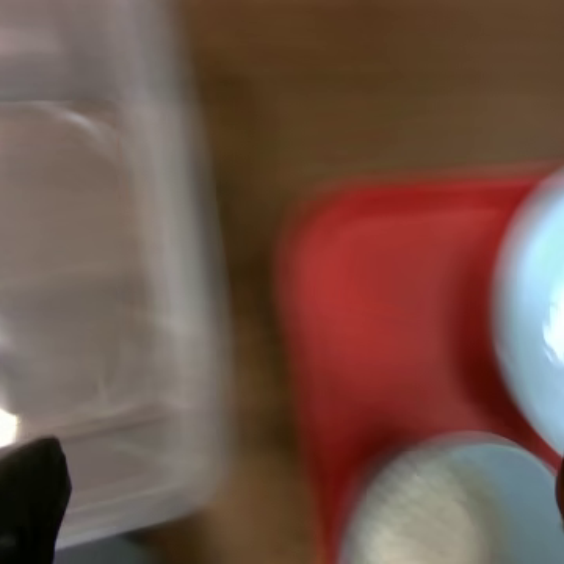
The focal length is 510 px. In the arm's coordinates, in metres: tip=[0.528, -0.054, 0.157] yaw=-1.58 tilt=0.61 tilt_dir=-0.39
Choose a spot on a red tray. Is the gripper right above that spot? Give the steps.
Red tray: pixel (390, 245)
Going straight down, the gripper lands at: (231, 384)
Error right in the image ≈ 0.084 m
Error up in the image ≈ 0.075 m
Image right, in the arm's axes = (cos(yaw), sin(yaw)) = (cos(-1.58), sin(-1.58)) = (-0.009, -1.000)
Image up, in the arm's axes = (-sin(yaw), cos(yaw)) = (1.000, -0.009)
Move = error right * image right + error up * image up = 0.084 * (-0.009, -1.000) + 0.075 * (1.000, -0.009) = (0.074, -0.085) m
Goal = tip + move = (0.528, -0.054) + (0.074, -0.085) = (0.602, -0.139) m
Length of the move = sqrt(0.074^2 + (-0.085)^2) = 0.113 m
Lined up (within 0.02 m)? 0.113 >= 0.02, so no
